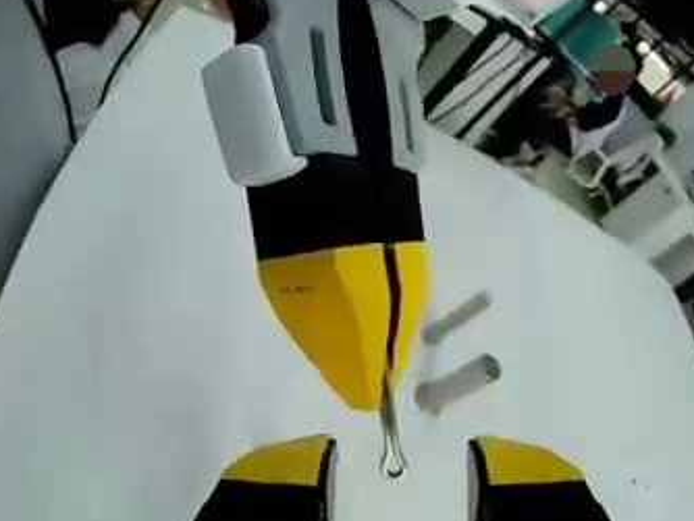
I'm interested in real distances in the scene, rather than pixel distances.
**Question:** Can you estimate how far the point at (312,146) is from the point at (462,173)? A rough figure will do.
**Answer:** 49 centimeters

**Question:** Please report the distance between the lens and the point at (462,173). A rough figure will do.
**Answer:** 55 centimeters

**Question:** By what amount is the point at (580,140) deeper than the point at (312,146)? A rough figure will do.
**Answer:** 197 centimeters

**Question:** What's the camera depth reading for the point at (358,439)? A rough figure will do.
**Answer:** 26 centimeters

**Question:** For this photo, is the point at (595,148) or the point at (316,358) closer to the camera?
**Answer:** the point at (316,358)

